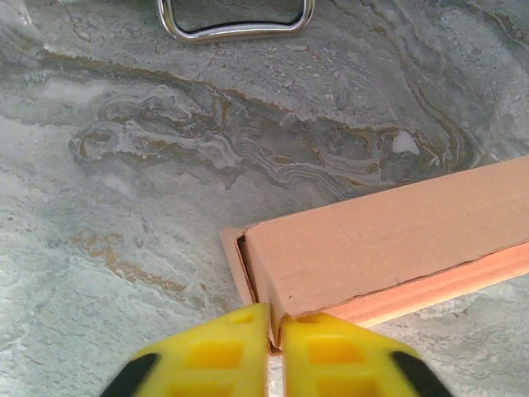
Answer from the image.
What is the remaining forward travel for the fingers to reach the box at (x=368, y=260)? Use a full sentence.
Along the tool axis, the box at (x=368, y=260) sits beyond the tool tip by 1.3 cm.
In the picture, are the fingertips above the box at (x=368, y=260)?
Nope.
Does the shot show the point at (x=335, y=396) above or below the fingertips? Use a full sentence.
In the shot, the point at (x=335, y=396) is below the fingertips.
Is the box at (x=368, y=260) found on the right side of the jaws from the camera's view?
Yep
